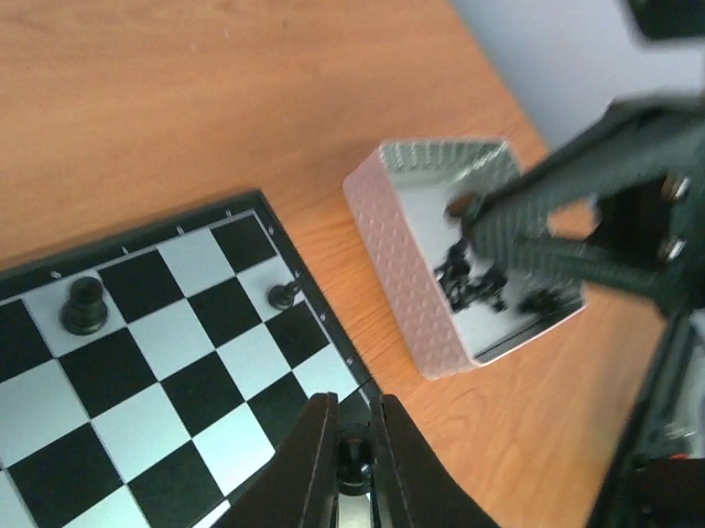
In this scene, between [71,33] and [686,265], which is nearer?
[686,265]

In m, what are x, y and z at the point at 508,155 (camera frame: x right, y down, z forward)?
(0.151, -0.104, 0.408)

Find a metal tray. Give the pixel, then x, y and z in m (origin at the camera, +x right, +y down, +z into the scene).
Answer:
[399, 256], at (0.035, -0.006, 0.303)

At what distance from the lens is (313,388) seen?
24.7 centimetres

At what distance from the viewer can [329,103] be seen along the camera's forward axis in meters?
0.369

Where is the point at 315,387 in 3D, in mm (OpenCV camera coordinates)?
(-19, 70, 248)

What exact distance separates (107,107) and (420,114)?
11.21 inches

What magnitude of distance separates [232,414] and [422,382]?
0.476 feet

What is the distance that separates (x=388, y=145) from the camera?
0.317 m

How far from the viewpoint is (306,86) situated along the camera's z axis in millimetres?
362

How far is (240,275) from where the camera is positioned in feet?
0.817

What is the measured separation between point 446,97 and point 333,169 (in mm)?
209

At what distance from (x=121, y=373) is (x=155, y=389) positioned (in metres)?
0.017

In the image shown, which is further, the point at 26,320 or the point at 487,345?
the point at 487,345

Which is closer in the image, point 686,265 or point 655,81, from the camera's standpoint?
point 686,265

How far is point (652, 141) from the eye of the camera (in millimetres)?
129

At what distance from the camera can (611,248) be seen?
6.45 inches

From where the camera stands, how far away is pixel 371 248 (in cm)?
32.5
